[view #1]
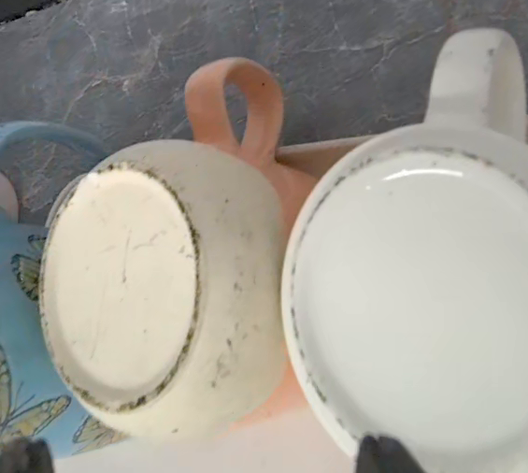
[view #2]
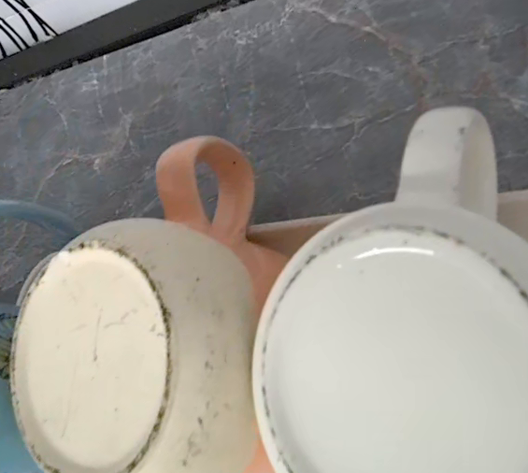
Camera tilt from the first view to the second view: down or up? up
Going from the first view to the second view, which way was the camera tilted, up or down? up
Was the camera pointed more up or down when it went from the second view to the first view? down
